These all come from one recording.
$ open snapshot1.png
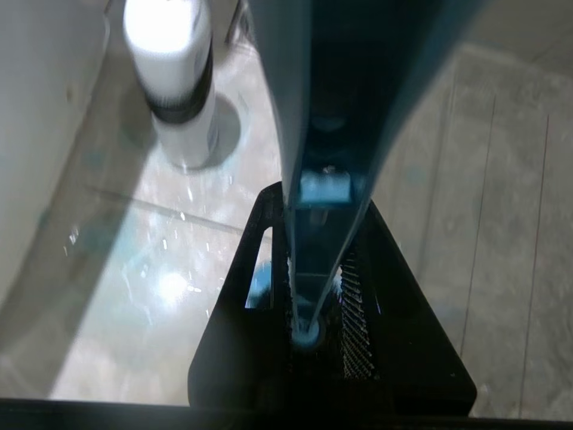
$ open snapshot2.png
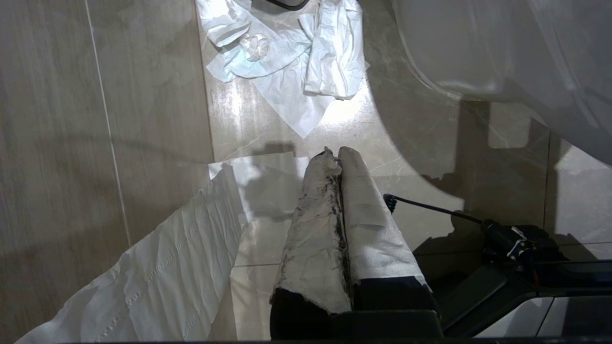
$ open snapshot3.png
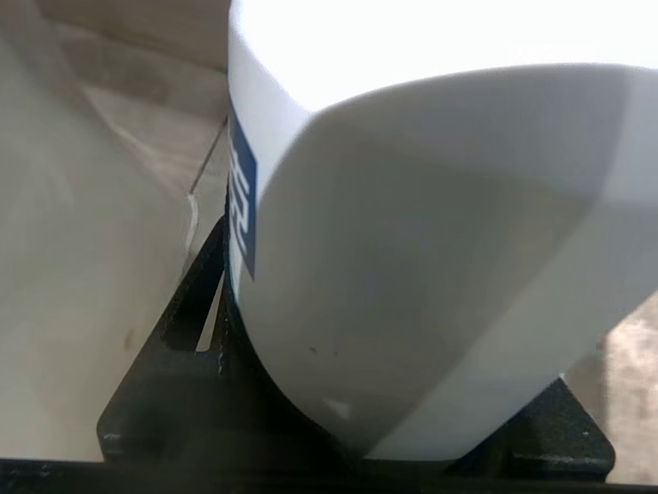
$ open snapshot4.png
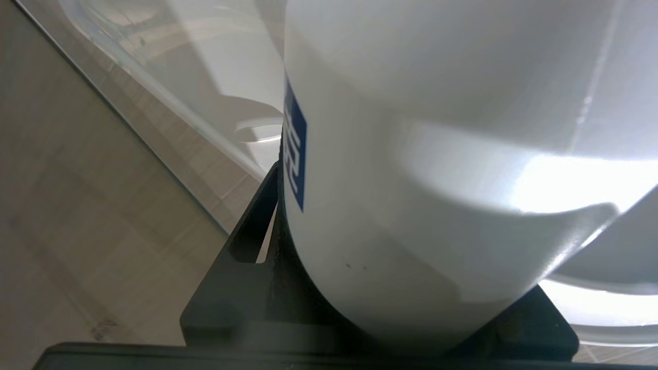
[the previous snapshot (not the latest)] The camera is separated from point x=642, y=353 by 33.0 centimetres.
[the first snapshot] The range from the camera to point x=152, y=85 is 28.4 centimetres.
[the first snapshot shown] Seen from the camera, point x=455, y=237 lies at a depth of 49.3 centimetres.
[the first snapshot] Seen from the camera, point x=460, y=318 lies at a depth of 47.1 centimetres.
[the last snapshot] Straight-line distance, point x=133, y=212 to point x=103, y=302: 17.8 centimetres.
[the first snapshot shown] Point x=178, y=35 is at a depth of 25.6 centimetres.
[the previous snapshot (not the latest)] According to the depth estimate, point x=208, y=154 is 39.3 centimetres from the camera.
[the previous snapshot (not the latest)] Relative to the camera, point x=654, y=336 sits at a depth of 33.7 centimetres.
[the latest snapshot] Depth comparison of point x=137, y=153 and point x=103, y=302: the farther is point x=103, y=302.
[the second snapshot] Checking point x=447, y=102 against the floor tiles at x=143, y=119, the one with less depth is the floor tiles at x=143, y=119.
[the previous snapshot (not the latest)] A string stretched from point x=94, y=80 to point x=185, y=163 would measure 11.5 centimetres.
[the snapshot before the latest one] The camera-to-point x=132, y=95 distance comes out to 39.0 centimetres.
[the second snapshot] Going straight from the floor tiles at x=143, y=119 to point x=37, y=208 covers 15.5 centimetres.
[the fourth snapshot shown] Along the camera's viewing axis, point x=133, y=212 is 41.5 centimetres out.
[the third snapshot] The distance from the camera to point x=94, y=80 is 38.3 centimetres.
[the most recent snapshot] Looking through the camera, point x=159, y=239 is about 41.5 centimetres away.
